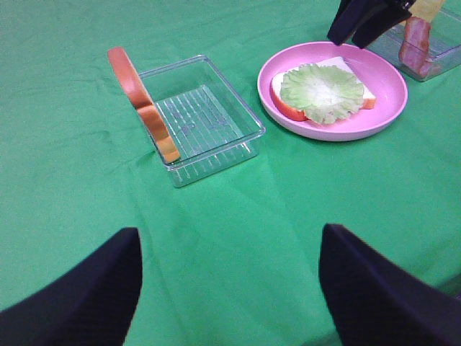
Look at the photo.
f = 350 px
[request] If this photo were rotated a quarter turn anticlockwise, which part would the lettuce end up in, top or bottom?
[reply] top
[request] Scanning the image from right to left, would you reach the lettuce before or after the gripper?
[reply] before
